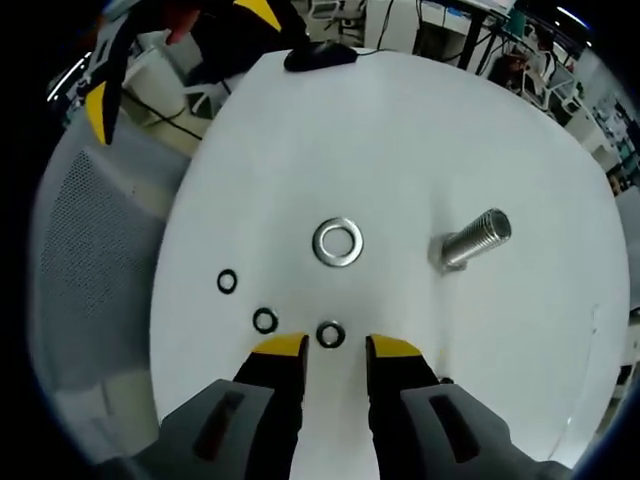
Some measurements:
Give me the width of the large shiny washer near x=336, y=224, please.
0.034 m

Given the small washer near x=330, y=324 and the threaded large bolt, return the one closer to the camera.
The threaded large bolt

